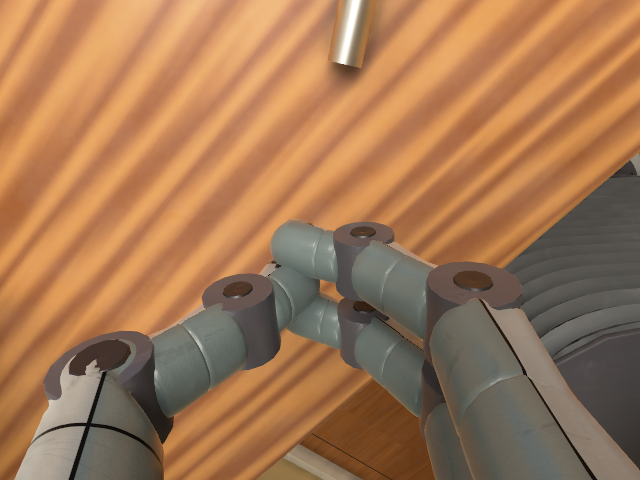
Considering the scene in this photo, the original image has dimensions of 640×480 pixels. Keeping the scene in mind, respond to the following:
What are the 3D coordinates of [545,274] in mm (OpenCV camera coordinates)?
(289, 44, 509)

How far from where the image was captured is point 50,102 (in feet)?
0.788

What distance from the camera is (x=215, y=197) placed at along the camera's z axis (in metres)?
0.269

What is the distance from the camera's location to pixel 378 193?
10.70 inches

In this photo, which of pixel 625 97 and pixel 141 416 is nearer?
pixel 141 416

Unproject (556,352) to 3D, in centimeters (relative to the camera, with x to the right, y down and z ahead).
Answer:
(24.9, 11.9, 41.9)

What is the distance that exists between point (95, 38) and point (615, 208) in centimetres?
75.2

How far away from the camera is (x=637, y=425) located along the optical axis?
1.396ft

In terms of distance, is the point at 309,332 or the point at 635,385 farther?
the point at 635,385

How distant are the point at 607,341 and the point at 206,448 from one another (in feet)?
1.285

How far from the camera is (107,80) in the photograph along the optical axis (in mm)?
236

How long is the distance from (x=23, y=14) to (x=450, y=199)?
0.279 meters

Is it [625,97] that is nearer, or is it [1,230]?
[625,97]

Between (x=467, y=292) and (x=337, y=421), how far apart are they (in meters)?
1.485

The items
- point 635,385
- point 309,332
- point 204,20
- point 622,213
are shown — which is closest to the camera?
point 309,332

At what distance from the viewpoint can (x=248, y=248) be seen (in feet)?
0.936

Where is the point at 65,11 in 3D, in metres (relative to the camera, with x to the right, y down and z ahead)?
(-0.142, -0.127, 0.221)

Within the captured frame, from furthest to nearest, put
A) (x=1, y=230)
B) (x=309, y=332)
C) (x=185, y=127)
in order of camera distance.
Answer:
(x=1, y=230) → (x=185, y=127) → (x=309, y=332)

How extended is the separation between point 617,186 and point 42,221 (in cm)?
89.8

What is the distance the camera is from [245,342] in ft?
0.311

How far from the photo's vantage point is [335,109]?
0.248 m

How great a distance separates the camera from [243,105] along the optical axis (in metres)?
0.245

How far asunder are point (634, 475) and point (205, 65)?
25.2 centimetres
